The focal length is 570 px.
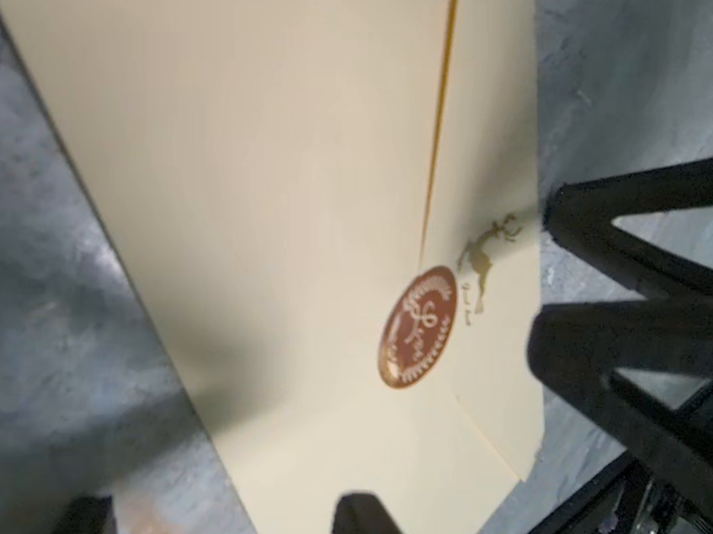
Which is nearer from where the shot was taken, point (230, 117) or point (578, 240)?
point (230, 117)

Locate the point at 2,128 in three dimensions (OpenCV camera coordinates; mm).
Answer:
(-44, -16, 61)

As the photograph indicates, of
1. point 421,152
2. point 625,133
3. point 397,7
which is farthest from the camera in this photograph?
point 625,133

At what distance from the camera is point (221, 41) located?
0.264ft

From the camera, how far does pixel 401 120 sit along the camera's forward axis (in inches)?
4.65

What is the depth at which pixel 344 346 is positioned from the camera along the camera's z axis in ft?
0.431

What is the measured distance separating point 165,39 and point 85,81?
1.3 centimetres

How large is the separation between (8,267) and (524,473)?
0.216 m

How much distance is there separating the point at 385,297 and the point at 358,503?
0.050 metres

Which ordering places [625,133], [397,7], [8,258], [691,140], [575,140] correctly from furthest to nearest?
[691,140], [625,133], [575,140], [397,7], [8,258]

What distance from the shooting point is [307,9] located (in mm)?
90

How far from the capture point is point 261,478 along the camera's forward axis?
0.415 ft

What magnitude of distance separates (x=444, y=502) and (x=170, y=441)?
0.119 meters

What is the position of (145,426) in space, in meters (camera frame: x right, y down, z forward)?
(-0.037, 0.026, 0.097)

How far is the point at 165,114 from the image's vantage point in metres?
0.078

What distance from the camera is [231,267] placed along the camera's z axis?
0.323ft

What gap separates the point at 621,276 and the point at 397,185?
92 mm

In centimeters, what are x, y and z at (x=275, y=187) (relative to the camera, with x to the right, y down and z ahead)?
(-1.5, -1.3, 10.0)

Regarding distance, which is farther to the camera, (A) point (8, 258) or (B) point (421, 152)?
(B) point (421, 152)

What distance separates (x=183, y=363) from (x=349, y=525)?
0.035 m

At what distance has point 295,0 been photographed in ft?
0.288

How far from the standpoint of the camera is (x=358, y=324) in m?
0.132
